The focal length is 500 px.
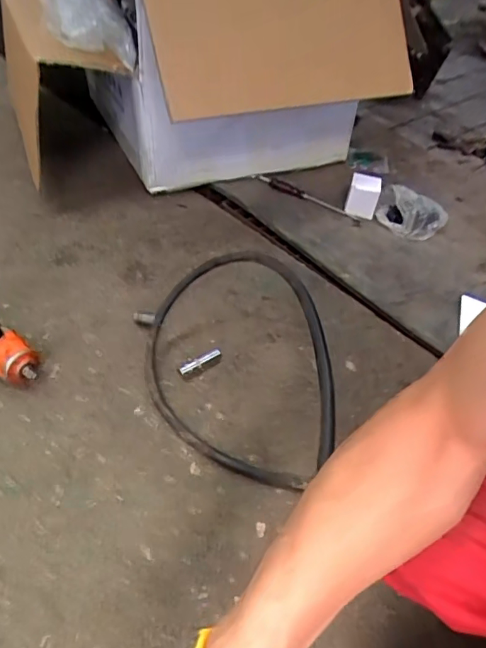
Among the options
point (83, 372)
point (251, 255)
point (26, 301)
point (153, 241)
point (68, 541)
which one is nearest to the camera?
point (68, 541)

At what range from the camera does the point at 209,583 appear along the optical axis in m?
0.623

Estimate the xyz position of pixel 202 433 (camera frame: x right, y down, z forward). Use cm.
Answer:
(-6.3, 17.1, 77.8)

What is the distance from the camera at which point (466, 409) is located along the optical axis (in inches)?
13.03

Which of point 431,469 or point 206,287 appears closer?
point 431,469

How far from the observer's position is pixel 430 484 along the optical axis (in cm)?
34.2

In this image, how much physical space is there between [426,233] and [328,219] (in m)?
0.229

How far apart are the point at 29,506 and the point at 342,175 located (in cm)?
106.4

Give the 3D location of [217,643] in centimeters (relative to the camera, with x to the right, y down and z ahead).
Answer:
(-1.6, 20.2, 31.6)

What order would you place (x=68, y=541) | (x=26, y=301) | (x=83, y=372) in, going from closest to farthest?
(x=68, y=541), (x=83, y=372), (x=26, y=301)

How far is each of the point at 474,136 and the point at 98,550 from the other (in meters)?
1.601

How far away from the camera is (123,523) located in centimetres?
67.2

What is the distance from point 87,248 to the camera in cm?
107.9

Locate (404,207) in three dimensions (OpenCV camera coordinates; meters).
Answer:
(0.364, -0.262, 1.128)

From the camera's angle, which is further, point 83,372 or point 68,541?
point 83,372

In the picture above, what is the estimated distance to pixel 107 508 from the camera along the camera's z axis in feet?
2.250

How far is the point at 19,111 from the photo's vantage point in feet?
3.911

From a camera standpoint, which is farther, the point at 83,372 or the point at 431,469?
the point at 83,372

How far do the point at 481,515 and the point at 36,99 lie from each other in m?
1.065

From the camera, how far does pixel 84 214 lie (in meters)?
1.143

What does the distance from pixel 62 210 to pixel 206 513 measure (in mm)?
801

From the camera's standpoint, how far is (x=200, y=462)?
0.735 meters

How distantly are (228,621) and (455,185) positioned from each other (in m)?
1.283
